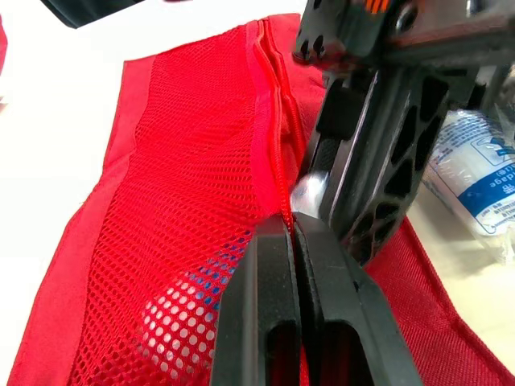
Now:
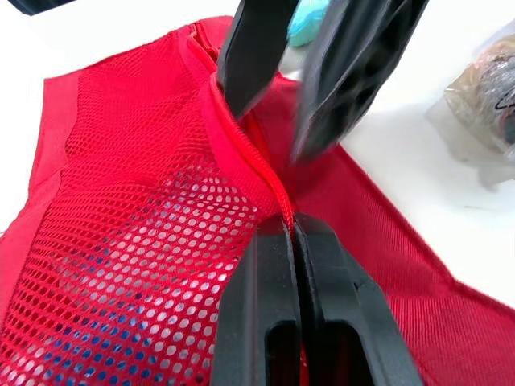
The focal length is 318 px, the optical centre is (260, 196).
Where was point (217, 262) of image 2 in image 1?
hidden
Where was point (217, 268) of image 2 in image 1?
hidden
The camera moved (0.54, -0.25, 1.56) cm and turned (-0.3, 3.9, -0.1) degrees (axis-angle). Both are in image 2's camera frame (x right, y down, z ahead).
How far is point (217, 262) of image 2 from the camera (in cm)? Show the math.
Same point in image 1: hidden, so can't triangulate
Depth: about 10.3 cm
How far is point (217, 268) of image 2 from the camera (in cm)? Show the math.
Same point in image 1: hidden, so can't triangulate
Depth: about 10.1 cm
